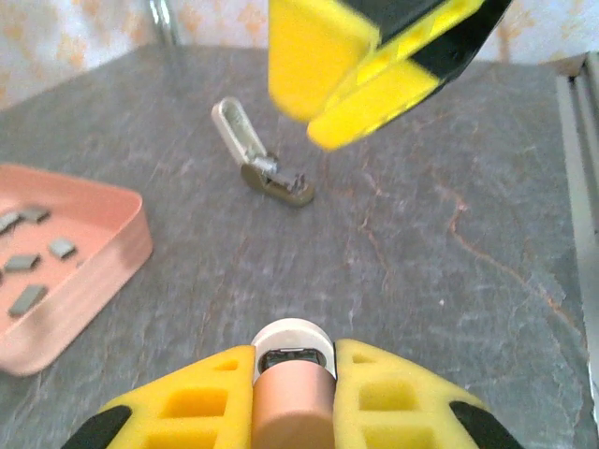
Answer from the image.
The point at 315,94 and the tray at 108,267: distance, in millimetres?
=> 190 millimetres
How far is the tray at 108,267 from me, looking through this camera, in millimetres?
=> 234 millimetres
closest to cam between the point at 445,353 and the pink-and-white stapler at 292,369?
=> the pink-and-white stapler at 292,369
